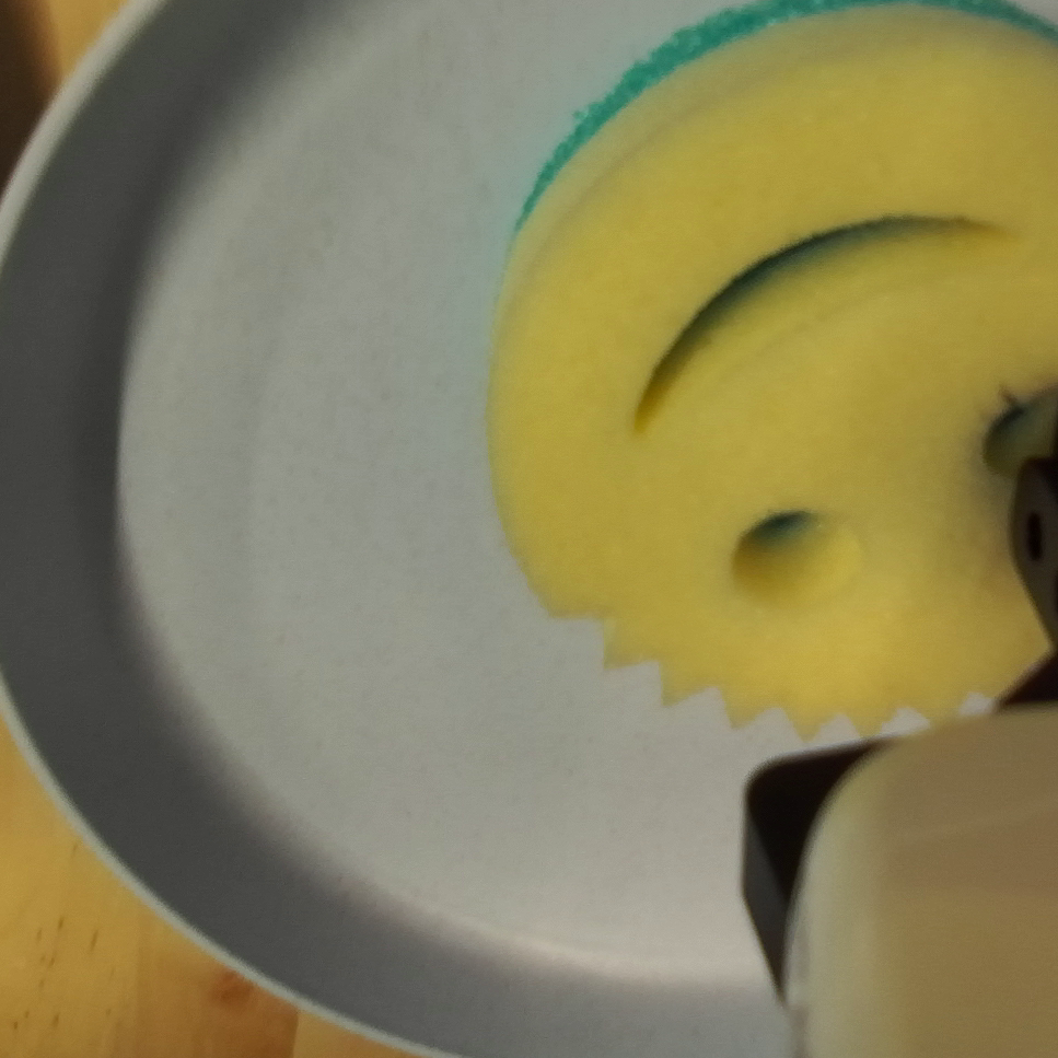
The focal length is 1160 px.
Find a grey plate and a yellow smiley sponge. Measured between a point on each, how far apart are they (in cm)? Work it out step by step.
Grey plate: pixel (411, 805), depth: about 22.6 cm
Yellow smiley sponge: pixel (879, 228), depth: about 14.0 cm
Offset in the image plane: about 12.1 cm
Depth offset = 22.6 - 14.0 = 8.6 cm
Straight-line distance = sqrt(offset in the image plane^2 + depth offset^2) = sqrt(12.1^2 + 8.6^2) = 14.8 cm
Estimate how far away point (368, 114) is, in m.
0.16
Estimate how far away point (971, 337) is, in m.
0.14
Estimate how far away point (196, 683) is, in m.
0.21
